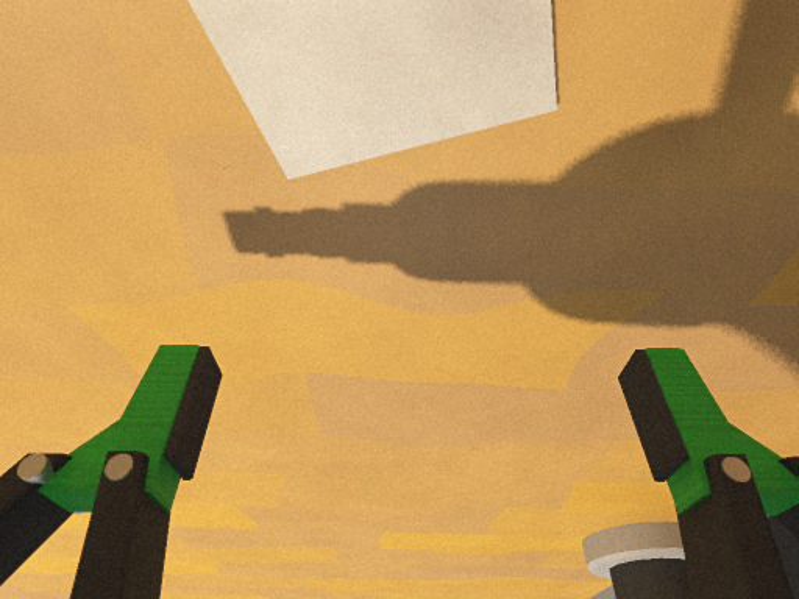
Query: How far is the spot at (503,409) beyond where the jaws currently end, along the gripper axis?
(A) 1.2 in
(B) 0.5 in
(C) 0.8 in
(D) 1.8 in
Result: (D) 1.8 in
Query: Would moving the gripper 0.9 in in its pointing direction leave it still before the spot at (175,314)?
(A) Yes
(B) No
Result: (A) Yes
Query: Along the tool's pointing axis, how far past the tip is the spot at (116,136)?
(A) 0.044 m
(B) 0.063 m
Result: (A) 0.044 m
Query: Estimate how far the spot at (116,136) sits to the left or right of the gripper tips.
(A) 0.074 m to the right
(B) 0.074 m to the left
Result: (B) 0.074 m to the left
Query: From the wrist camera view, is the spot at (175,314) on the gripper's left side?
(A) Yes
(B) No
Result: (A) Yes
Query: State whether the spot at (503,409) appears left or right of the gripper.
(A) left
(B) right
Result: (B) right
